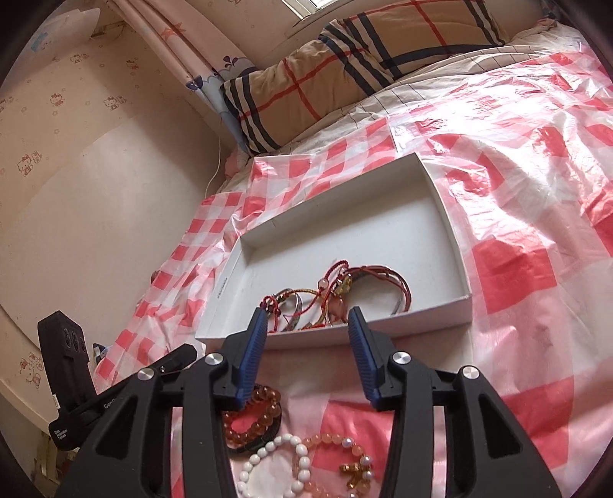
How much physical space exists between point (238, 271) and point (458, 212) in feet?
0.987

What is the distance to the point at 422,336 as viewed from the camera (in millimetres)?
139

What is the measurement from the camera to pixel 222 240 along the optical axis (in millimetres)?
548

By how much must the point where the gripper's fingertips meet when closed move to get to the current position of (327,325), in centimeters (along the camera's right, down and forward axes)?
(1.6, 2.1, 6.3)

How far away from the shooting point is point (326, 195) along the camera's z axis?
0.942ft

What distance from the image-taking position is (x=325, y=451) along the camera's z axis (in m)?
0.116

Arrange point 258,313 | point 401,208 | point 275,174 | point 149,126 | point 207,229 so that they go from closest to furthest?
point 258,313
point 401,208
point 275,174
point 207,229
point 149,126

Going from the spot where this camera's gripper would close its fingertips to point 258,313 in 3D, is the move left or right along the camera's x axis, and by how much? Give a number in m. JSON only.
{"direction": "left", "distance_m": 0.026}

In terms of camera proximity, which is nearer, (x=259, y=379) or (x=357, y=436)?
(x=357, y=436)

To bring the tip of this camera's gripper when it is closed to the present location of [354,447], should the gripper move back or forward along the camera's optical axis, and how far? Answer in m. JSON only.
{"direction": "back", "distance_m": 0.021}

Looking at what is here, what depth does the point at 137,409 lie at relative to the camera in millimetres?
46

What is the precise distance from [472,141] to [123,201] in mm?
1033

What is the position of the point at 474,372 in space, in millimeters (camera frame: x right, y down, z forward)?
(61, 42, 62)

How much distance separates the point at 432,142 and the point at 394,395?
1.072ft

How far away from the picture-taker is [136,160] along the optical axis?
0.748 m

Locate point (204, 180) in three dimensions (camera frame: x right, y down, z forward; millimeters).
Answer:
(-502, -369, 1024)

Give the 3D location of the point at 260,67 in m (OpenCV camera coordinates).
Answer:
(-0.216, -0.858, 0.801)

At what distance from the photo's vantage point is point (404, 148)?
0.324m

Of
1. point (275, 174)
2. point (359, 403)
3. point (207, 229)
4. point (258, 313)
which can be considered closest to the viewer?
point (258, 313)

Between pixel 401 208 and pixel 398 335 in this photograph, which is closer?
pixel 398 335

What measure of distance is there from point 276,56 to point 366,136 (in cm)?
72.8

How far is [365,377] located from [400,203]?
0.667 feet

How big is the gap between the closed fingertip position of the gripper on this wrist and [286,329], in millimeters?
102

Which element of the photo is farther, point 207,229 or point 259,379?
point 207,229

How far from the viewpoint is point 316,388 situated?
15.9cm

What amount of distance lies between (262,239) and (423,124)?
1.136 feet

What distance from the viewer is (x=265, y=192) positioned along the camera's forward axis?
0.569m
